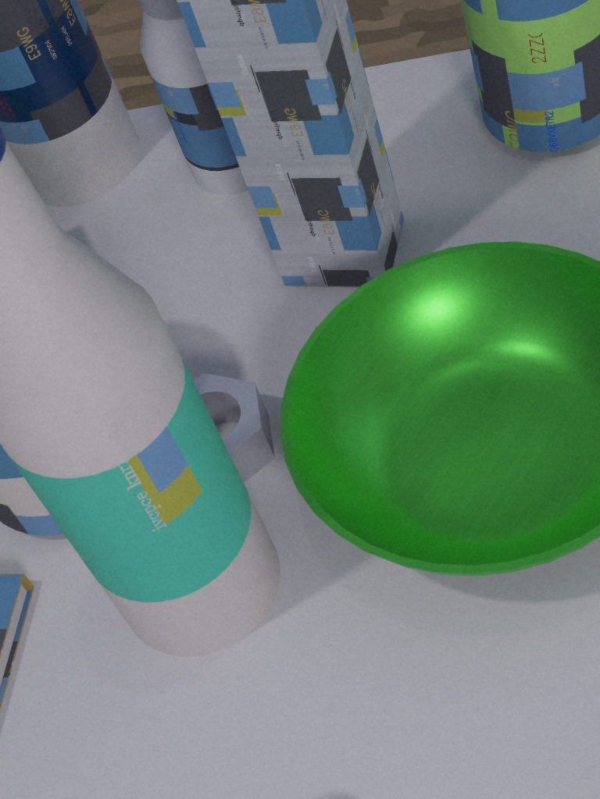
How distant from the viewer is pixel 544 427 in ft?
1.701

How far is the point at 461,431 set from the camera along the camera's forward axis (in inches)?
20.72

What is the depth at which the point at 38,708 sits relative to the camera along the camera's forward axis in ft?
1.652

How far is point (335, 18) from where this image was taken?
0.502 m

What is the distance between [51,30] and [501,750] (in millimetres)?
344

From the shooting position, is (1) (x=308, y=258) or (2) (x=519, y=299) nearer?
(2) (x=519, y=299)

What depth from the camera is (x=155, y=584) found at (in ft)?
1.512

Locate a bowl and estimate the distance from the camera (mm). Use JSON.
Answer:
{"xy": [455, 410], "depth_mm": 532}

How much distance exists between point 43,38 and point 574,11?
0.712ft

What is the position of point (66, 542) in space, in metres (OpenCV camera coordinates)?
(-0.089, 0.055, 0.544)

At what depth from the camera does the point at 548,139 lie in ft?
1.944

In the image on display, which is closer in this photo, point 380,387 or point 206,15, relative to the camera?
point 206,15

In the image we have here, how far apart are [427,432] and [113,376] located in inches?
6.70

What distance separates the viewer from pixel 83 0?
79.42 inches

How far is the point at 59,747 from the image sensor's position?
1.615ft

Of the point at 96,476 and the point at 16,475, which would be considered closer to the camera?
the point at 96,476

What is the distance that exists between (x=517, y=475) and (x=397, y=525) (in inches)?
1.87

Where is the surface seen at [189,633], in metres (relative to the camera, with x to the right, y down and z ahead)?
(-0.038, 0.080, 0.488)
